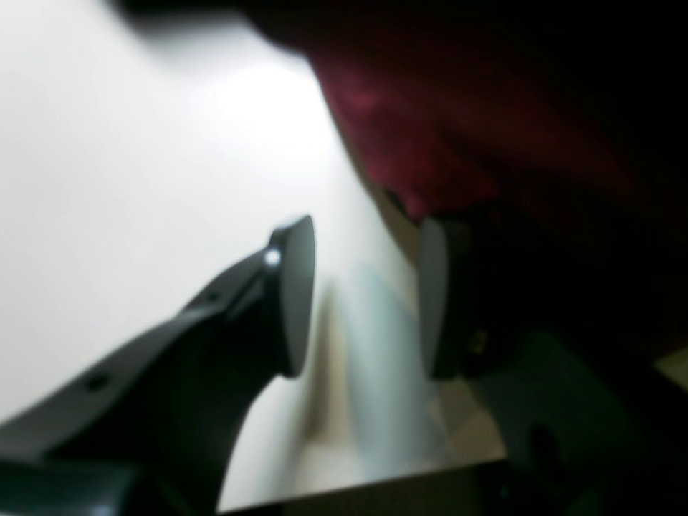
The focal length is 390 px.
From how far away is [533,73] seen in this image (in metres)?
0.12

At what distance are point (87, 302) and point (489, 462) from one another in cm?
13.9

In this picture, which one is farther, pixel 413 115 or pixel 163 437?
pixel 413 115

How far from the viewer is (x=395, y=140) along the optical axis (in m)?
0.13

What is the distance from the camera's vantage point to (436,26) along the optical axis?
123mm

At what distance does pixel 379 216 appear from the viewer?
0.417 ft

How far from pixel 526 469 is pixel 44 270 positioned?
14.8cm

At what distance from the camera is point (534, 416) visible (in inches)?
2.85

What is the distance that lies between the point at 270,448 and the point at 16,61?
0.15 metres

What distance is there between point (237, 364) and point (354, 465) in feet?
0.22

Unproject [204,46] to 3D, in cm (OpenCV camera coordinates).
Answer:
(-4.6, -7.0, 13.3)

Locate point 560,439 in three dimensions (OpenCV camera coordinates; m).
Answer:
(0.038, 0.032, 0.065)

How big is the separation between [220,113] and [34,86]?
6.0cm

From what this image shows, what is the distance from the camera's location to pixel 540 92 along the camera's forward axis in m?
0.12

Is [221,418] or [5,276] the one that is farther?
[5,276]

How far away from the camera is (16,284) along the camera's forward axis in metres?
0.13

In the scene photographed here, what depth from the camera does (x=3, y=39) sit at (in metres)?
0.13

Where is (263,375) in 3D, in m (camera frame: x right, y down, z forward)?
(-0.019, 0.028, 0.094)

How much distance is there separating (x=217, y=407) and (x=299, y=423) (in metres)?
0.06

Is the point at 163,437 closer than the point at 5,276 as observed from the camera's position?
Yes

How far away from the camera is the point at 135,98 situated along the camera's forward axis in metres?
0.13
